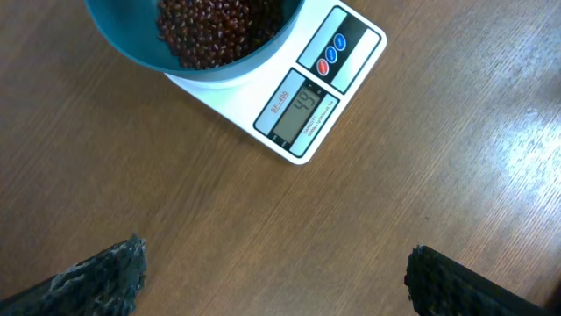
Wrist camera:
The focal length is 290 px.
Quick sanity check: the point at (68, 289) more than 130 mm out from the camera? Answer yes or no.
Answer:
No.
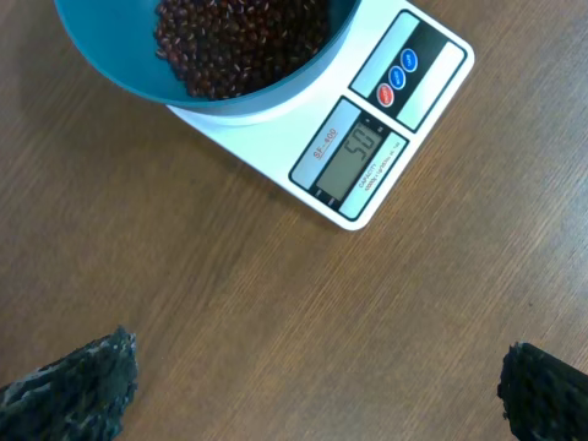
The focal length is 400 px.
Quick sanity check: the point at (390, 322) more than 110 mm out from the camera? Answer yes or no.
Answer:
Yes.
